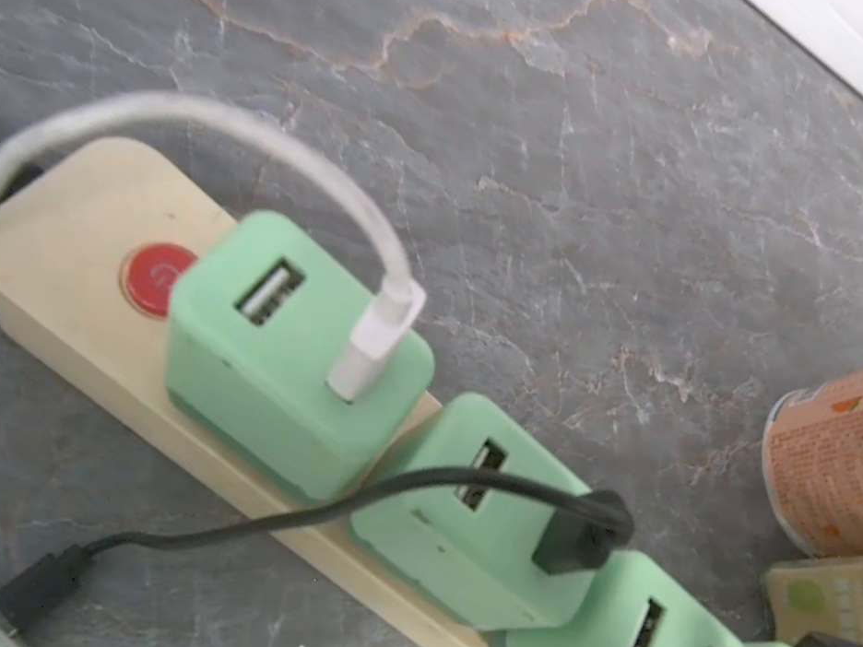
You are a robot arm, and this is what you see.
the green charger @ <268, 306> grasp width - 0.04 m
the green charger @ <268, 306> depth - 0.10 m
